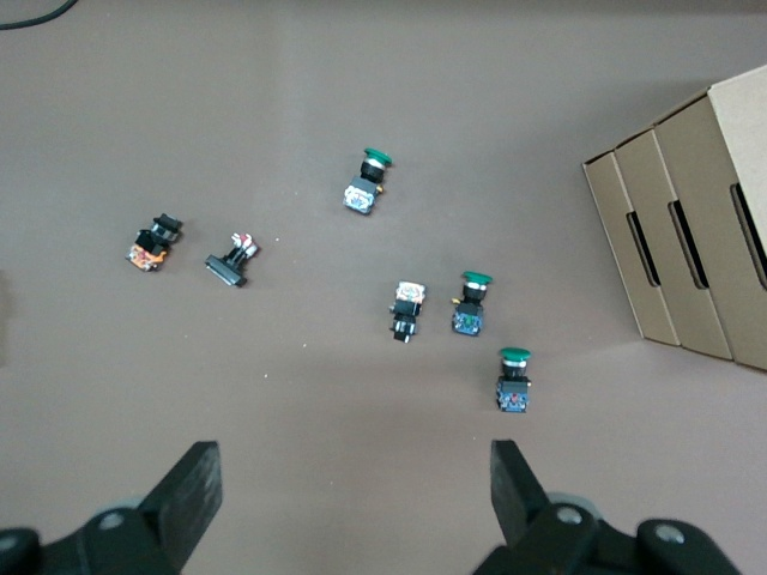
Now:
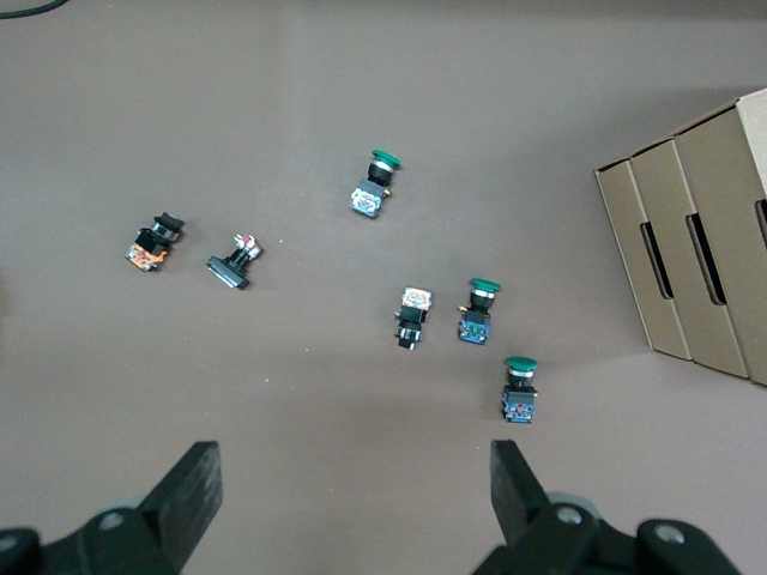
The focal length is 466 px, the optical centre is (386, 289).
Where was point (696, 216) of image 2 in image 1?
[678, 203]
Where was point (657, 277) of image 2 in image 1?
[644, 265]
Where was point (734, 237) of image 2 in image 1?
[712, 222]
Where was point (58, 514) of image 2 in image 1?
[63, 512]
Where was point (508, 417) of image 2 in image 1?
[503, 407]
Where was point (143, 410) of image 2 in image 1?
[145, 407]
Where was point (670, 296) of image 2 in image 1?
[657, 283]
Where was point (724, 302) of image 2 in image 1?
[707, 286]
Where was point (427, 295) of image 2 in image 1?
[420, 288]
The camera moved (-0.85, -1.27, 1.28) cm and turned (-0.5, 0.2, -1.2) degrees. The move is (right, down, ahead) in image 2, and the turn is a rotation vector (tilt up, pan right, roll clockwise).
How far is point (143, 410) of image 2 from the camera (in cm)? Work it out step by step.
Match in image 1: (145, 407)
Lens distortion: small
Corrected for the turn = (145, 407) rotated by (0.5, -0.2, 1.2) degrees = (141, 398)
Shift in y = 398 - 410 = -12 px
Pixels from centre = 398 - 289 = 109 px
Depth = (focal length × move down - pixels from centre × move ahead) / shift = (466 × (-1.27) - 109 × 1.28) / (-12) = (-591.82 - 139.52) / (-12) = -731.34 / (-12) = 60.9 cm
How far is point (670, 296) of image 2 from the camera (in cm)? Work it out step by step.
Match in image 1: (657, 283)
Lens distortion: small
Corrected for the turn = (657, 283) rotated by (0.5, -0.2, 1.2) degrees = (655, 285)
Shift in x = 655 - 670 = -15 px
Pixels from centre = 655 - 386 = 269 px
Depth = (focal length × move right - pixels from centre × move ahead) / shift = (466 × (-0.85) - 269 × 1.28) / (-15) = (-396.1 - 344.32) / (-15) = -740.42 / (-15) = 49.4 cm
